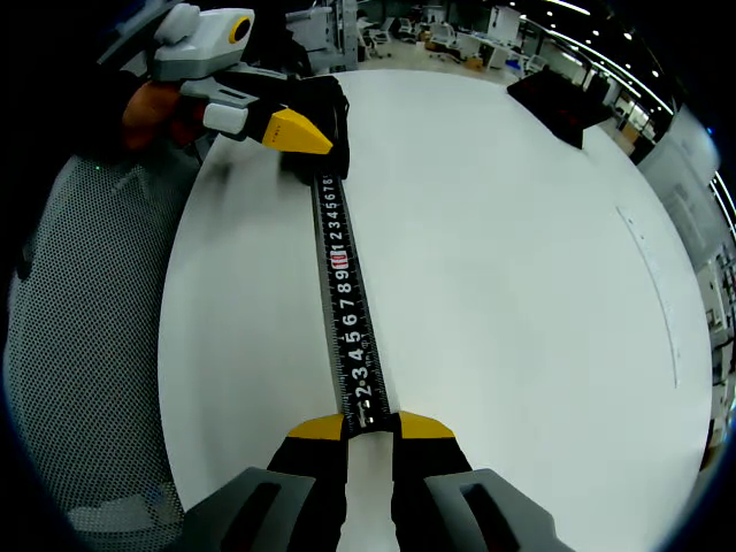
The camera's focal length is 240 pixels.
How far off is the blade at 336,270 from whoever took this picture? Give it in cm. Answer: around 14.4 centimeters
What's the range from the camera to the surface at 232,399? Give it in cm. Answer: around 12.5 centimeters
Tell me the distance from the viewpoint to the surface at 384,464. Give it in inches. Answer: around 4.4 inches
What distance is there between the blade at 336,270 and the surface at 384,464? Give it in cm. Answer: around 11.7 centimeters
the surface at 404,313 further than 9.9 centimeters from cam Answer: yes
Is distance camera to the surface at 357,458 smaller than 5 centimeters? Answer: no
